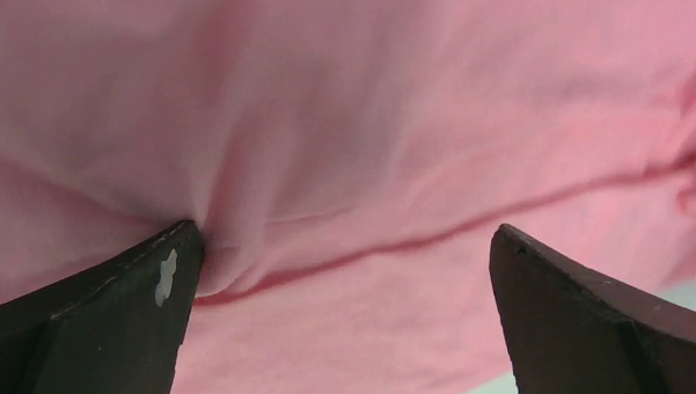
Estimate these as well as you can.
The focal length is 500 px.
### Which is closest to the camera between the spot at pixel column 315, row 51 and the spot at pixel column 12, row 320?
the spot at pixel column 12, row 320

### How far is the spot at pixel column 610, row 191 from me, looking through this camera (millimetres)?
251 mm

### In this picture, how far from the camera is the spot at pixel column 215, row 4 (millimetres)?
126 mm

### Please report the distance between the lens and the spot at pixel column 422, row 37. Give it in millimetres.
160 mm

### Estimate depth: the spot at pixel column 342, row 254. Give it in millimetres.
186 mm

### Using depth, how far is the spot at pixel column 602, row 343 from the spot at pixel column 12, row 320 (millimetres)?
96 mm

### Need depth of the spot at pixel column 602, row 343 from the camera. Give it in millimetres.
85 mm

